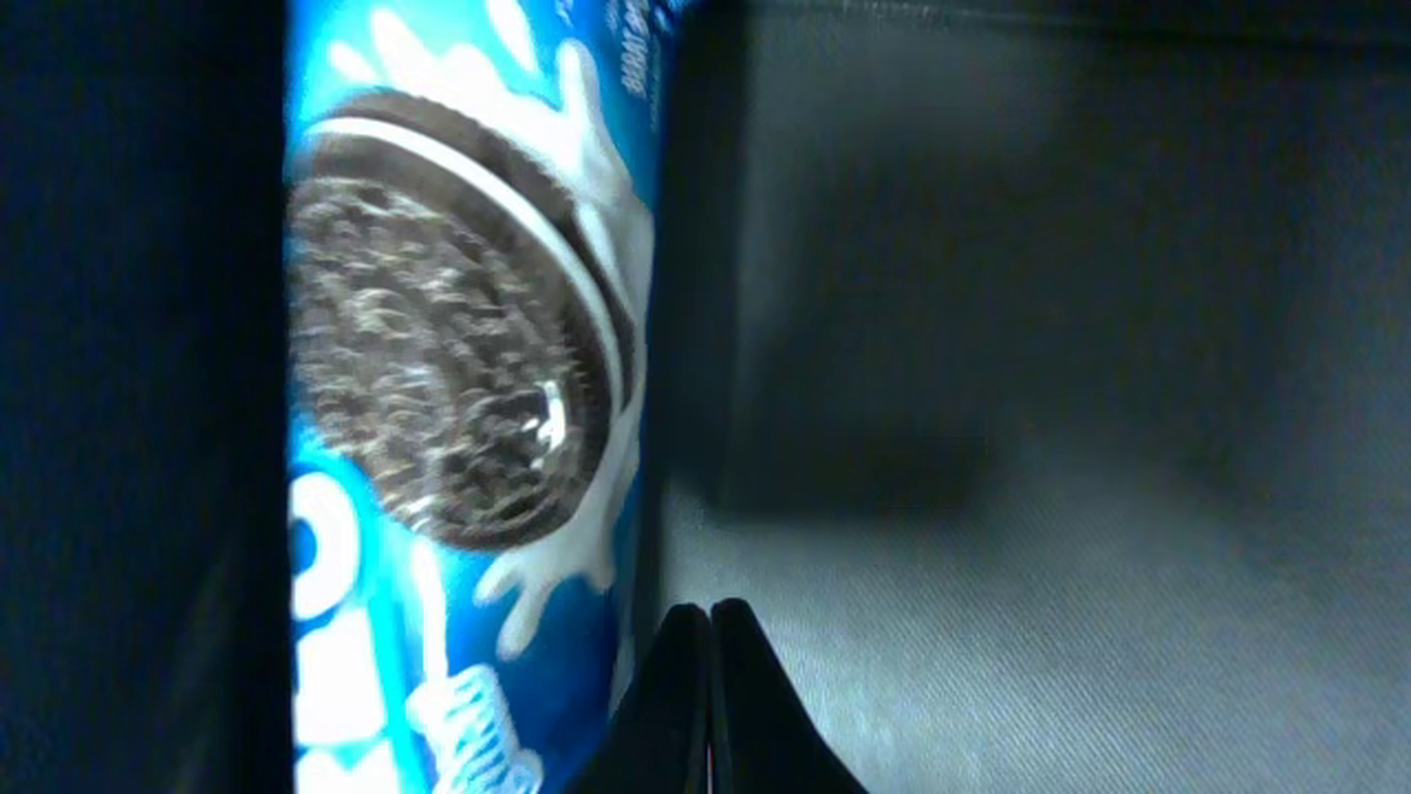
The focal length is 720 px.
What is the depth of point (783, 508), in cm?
11.4
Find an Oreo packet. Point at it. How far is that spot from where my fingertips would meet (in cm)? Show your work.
Where the fingertips would meet: pixel (697, 656), depth ≈ 9.5 cm
Oreo packet: pixel (477, 102), depth ≈ 7.3 cm
Ahead = object depth - fingertip depth = 7.3 - 9.5 = -2.2 cm
Right of the fingertips ≈ -2.3 cm
Down from the fingertips ≈ -6.5 cm
Straight-line distance = √(ahead² + right² + down²) = √((-2.2)² + (-2.3)² + (-6.5)²) = 7.2 cm
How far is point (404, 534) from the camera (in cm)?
7.9
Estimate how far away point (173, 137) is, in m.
0.085
